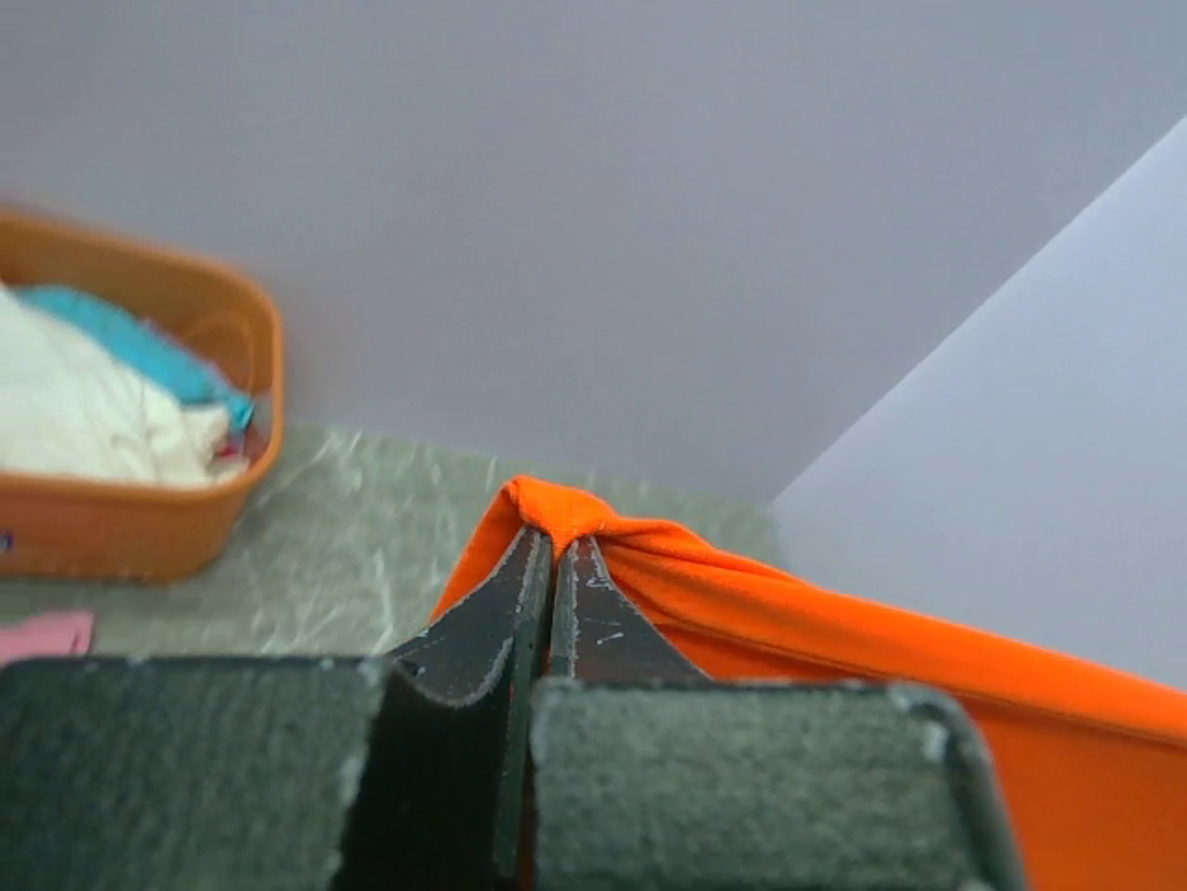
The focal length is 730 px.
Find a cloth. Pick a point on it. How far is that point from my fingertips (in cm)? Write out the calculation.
Where the fingertips would meet: at (561, 536), depth ≈ 14.9 cm
Cloth: at (138, 344), depth ≈ 63.1 cm
Ahead = object depth − fingertip depth = 63.1 − 14.9 = 48.2 cm
Right of the fingertips ≈ -39.1 cm
Down from the fingertips ≈ -11.1 cm
Straight-line distance = √(ahead² + right² + down²) = √(48.2² + (-39.1)² + (-11.1)²) = 63.0 cm
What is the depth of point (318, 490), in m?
0.784
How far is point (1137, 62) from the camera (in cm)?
73.7
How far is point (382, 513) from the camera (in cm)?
80.9
